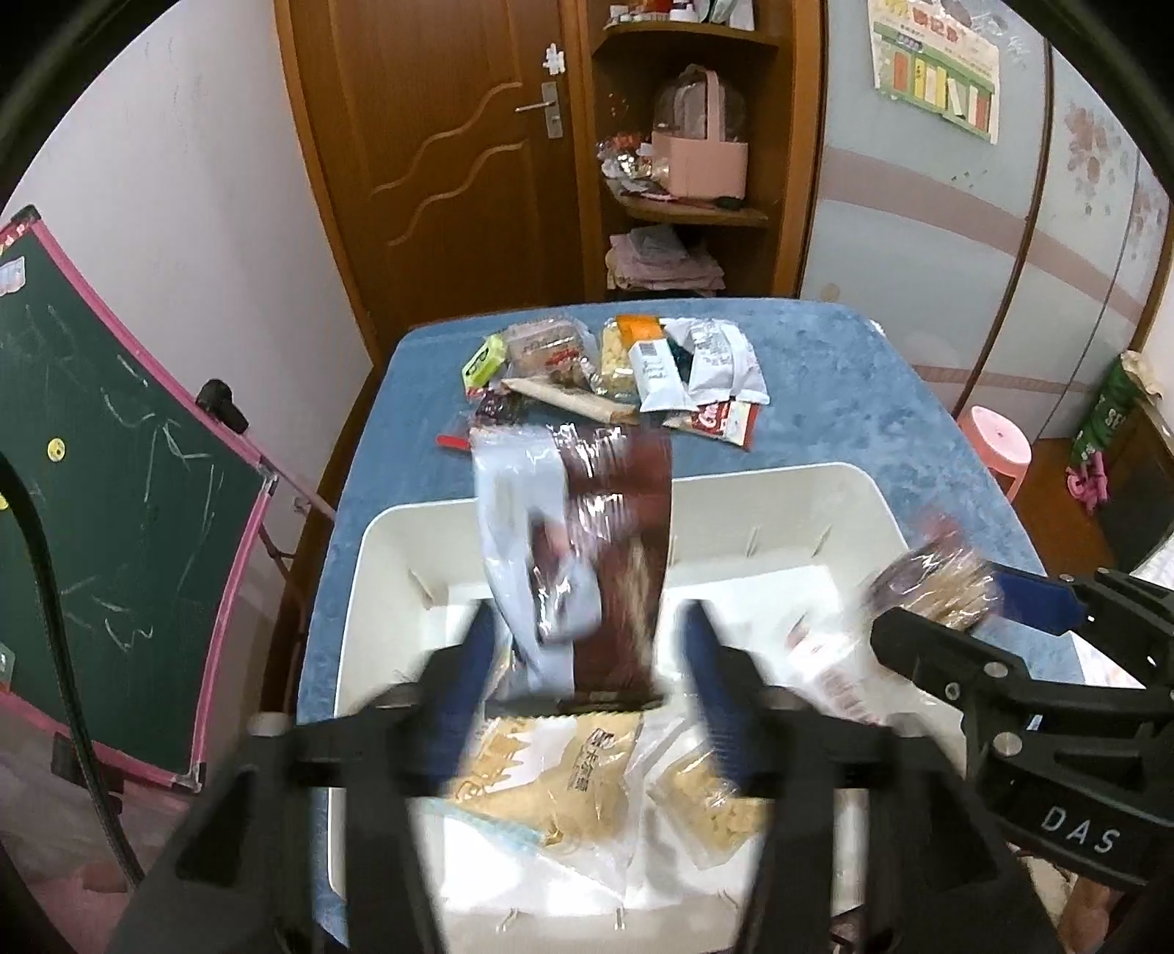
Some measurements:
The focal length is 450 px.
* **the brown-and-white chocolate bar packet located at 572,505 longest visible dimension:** 2.9 inches
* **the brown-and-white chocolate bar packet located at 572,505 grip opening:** 1.8 inches
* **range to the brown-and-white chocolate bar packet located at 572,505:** 4.4 inches
